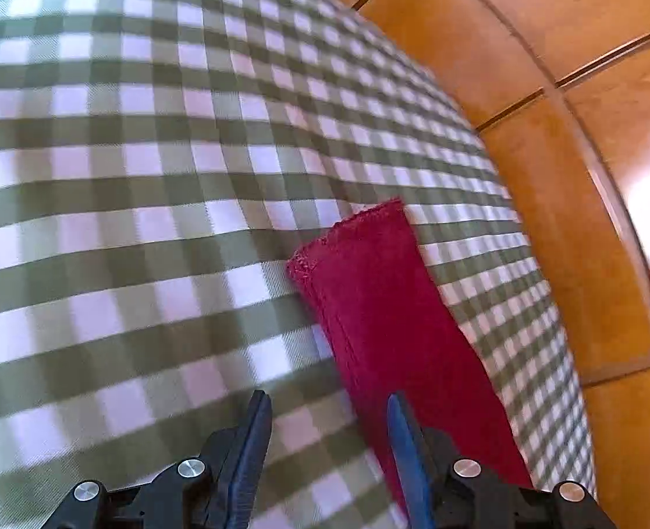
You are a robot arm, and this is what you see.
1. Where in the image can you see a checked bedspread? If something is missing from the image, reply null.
column 69, row 186
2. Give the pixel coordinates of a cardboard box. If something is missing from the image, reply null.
null
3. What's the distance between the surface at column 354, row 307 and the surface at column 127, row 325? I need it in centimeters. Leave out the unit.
9.1
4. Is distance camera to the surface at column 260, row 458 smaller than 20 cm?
Yes.
